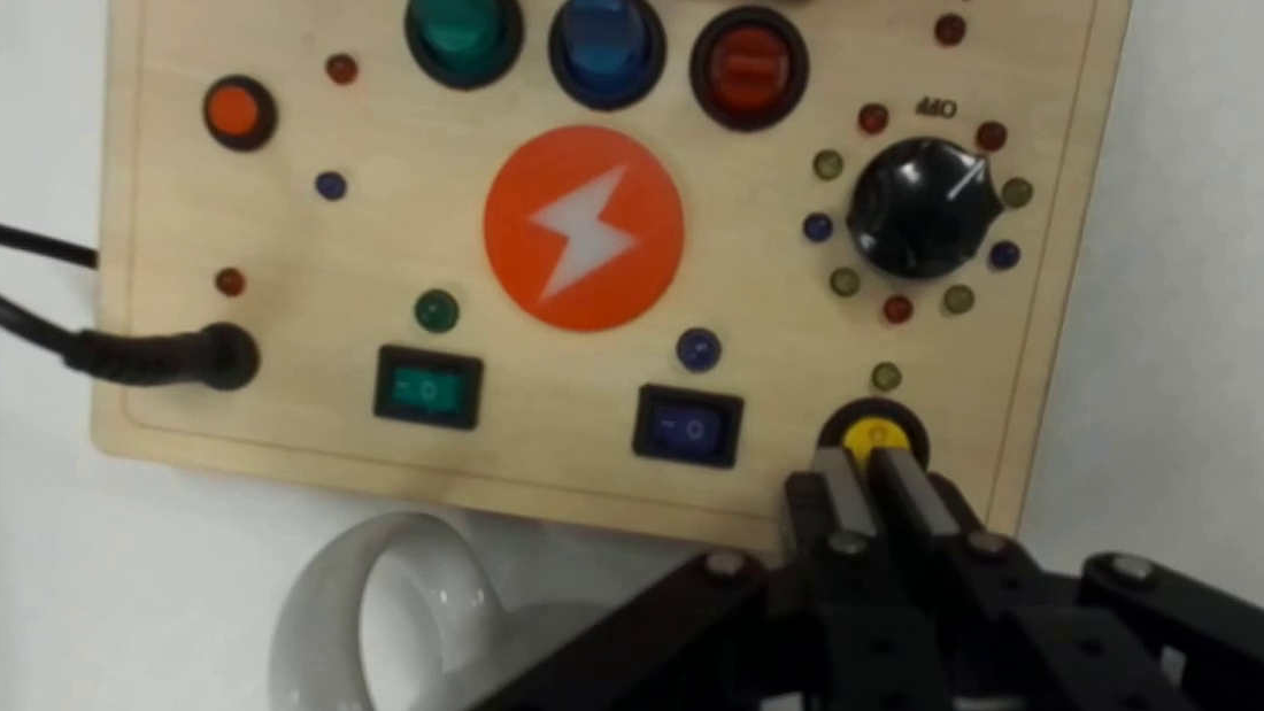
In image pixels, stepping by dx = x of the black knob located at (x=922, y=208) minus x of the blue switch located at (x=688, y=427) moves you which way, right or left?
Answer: right
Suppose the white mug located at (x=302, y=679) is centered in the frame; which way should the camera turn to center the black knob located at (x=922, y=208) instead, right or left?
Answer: right
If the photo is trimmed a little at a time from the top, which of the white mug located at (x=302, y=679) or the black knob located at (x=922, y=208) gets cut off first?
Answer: the black knob
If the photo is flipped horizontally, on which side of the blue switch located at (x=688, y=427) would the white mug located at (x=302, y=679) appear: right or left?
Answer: right
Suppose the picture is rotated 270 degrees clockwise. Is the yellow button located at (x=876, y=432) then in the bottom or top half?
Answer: top
